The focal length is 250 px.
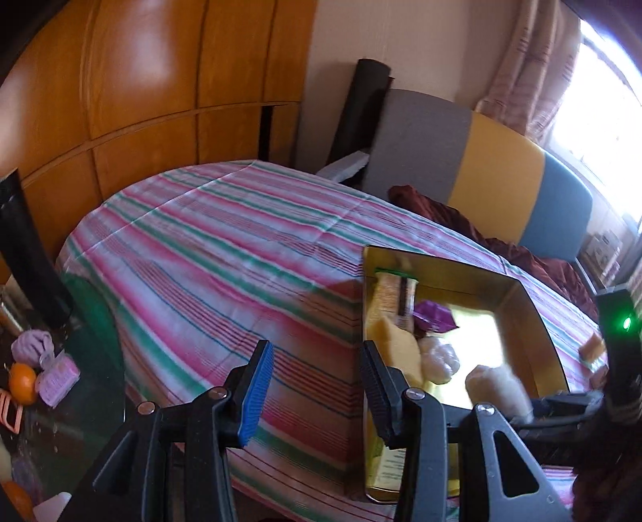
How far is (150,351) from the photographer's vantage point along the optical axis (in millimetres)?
205

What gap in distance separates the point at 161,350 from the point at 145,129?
2.146 ft

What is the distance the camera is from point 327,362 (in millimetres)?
234

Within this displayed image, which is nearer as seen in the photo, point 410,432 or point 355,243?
point 410,432

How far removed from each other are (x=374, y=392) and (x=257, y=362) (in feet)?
0.158

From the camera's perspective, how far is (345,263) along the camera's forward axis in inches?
13.88

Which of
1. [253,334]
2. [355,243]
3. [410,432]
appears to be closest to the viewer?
[410,432]

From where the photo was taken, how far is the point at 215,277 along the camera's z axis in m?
0.299

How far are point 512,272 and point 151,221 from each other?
0.752 meters

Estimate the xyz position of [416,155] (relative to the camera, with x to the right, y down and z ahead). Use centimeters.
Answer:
(41.6, -51.3, 86.3)

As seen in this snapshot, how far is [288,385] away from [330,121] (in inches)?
53.89

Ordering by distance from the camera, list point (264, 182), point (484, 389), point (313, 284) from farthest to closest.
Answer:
point (264, 182) > point (313, 284) > point (484, 389)

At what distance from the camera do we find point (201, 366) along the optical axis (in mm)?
208

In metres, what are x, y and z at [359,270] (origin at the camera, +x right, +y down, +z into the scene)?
(0.062, -0.014, 0.345)

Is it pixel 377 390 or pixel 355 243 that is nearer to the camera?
pixel 377 390

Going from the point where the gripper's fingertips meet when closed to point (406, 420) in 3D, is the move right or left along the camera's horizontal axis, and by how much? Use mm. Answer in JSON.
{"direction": "right", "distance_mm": 31}

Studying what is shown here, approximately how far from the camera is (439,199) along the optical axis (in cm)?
89.7

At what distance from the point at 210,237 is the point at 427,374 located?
0.347 m

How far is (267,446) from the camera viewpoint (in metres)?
0.165

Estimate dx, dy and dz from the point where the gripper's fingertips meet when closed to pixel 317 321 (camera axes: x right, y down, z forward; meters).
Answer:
(0.002, 0.010, 0.141)

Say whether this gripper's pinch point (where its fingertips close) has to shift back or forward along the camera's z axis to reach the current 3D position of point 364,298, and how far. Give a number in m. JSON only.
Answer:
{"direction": "forward", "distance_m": 0.099}

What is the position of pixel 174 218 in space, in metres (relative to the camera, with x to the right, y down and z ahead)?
(-0.258, -0.113, 0.390)

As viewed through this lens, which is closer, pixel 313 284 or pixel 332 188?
pixel 313 284

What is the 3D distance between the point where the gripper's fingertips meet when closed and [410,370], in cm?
10.9

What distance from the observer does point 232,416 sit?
0.218ft

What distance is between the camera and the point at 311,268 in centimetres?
33.6

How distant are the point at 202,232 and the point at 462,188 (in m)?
0.959
